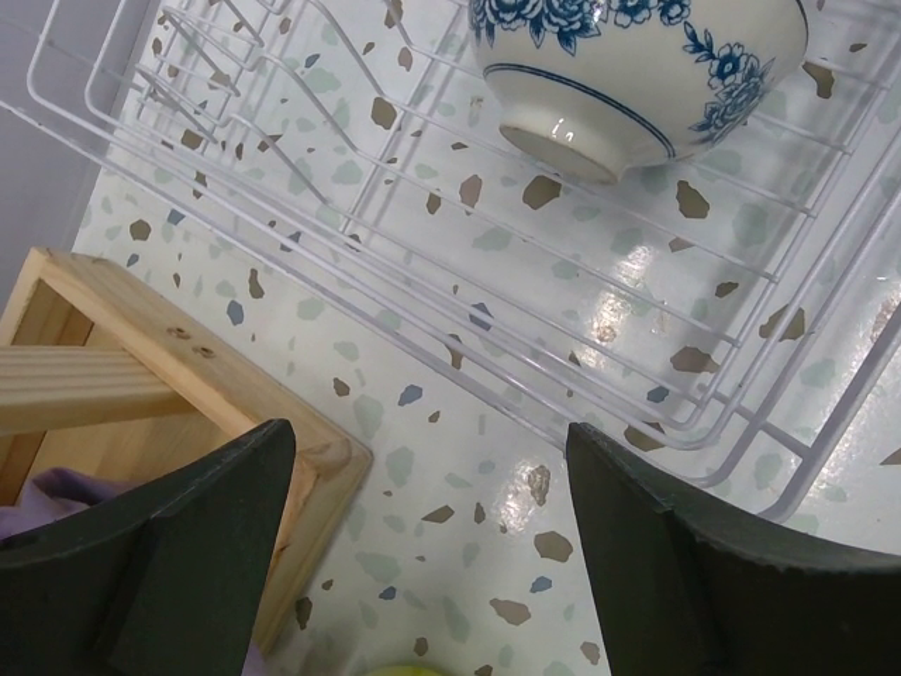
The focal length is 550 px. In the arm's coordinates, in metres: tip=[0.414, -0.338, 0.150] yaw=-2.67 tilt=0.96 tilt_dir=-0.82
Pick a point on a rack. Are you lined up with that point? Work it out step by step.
Rack: at (655, 309)
Spot straight below the gripper: (538, 406)
Gap right in the picture ~ 0.056 m
Gap up in the picture ~ 0.047 m
Picture right, in the arm's axes = (cos(yaw), sin(yaw)) = (cos(-2.67), sin(-2.67)) = (-0.891, -0.454)
Picture up, in the arm's axes = (-sin(yaw), cos(yaw)) = (0.454, -0.891)
Move = gap right * picture right + gap up * picture up = 0.056 * (-0.891, -0.454) + 0.047 * (0.454, -0.891) = (-0.029, -0.067) m
Goal = tip + move = (0.414, -0.338) + (-0.029, -0.067) = (0.385, -0.405) m
Distance to move = sqrt((-0.029)**2 + (-0.067)**2) = 0.073 m
Lined up (within 0.02 m)? 0.073 >= 0.02, so no
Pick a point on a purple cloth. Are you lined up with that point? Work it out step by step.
Purple cloth: at (58, 493)
Spot straight below the gripper: (538, 406)
Gap right in the picture ~ -0.238 m
Gap up in the picture ~ -0.047 m
Picture right, in the arm's axes = (cos(yaw), sin(yaw)) = (cos(-2.67), sin(-2.67)) = (-0.891, -0.454)
Picture up, in the arm's axes = (-sin(yaw), cos(yaw)) = (0.454, -0.891)
Move = gap right * picture right + gap up * picture up = -0.238 * (-0.891, -0.454) + (-0.047) * (0.454, -0.891) = (0.191, 0.150) m
Goal = tip + move = (0.414, -0.338) + (0.191, 0.150) = (0.605, -0.188) m
Distance to move = sqrt(0.191**2 + 0.150**2) = 0.243 m
Lined up (within 0.02 m)? 0.243 >= 0.02, so no
